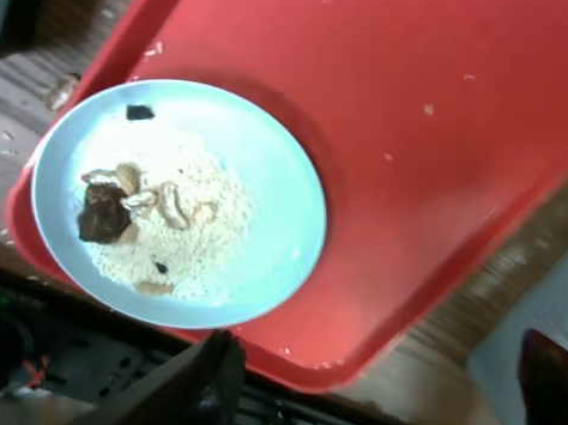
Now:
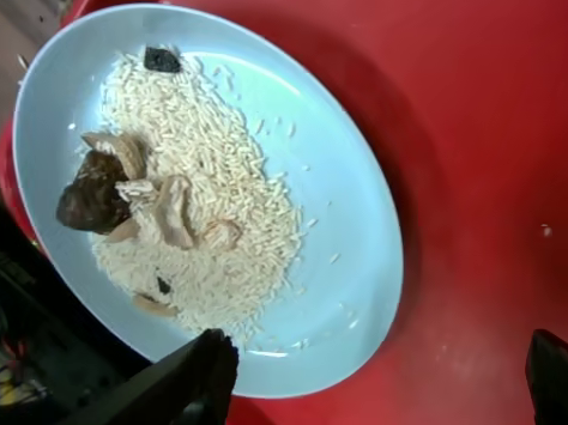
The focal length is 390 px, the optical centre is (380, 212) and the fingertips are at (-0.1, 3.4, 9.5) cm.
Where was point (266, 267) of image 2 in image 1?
[237, 227]
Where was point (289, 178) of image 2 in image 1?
[240, 166]
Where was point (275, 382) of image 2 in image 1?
[252, 308]
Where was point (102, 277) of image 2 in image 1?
[106, 280]
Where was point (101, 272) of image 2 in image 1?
[104, 277]
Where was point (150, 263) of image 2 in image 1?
[148, 255]
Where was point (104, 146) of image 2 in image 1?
[98, 179]
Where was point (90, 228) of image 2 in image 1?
[106, 236]
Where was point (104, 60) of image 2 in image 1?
[95, 121]
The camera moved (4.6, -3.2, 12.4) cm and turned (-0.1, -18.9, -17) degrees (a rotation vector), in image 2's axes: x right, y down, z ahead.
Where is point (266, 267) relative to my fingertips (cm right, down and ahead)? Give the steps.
In image 1: (237, 227)
Lens distortion: small
Without the rotation = (237, 227) rotated by (0.1, 18.9, 17) degrees = (372, 204)
Disparity in x = 372 - 266 = 106 px
Pixels from centre = 372 - 380 = -8 px
Depth = (focal length · move right - pixels from centre · move ahead) / disparity = (390 · 4.6 - (-8) · 12.4) / 106 = (1794 - (-99.2)) / 106 = 1893.2 / 106 = 17.9 cm
Right of the camera = (x - centre x) · depth / focal length = (266 - 380) · 17.9 / 390 = -5.2 cm
Down from the camera = (y - centre y) · depth / focal length = (267 - 212) · 17.9 / 390 = 2.5 cm
Offset = (right, down, depth) - fingertips = (-5.2, 2.5, 17.9) - (-0.1, 3.4, 9.5) = (-5.1, -0.9, 8.4) cm
Would closing now pinch that exact spot? no
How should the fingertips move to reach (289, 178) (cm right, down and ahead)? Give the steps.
In image 1: (240, 166)
Lens distortion: small
Without the rotation = (240, 166) rotated by (0.1, 18.9, 17) degrees = (391, 149)
Disparity in x = 391 - 289 = 102 px
Pixels from centre = 391 - 380 = 11 px
Depth = (focal length · move right - pixels from centre · move ahead) / disparity = (390 · 4.6 - 11 · 12.4) / 102 = (1794 - 136.4) / 102 = 1657.6 / 102 = 16.3 cm
Right of the camera = (x - centre x) · depth / focal length = (289 - 380) · 16.3 / 390 = -3.8 cm
Down from the camera = (y - centre y) · depth / focal length = (178 - 212) · 16.3 / 390 = -1.4 cm
Offset = (right, down, depth) - fingertips = (-3.8, -1.4, 16.3) - (-0.1, 3.4, 9.5) = (-3.7, -4.8, 6.8) cm
Would closing now pinch that exact spot? no
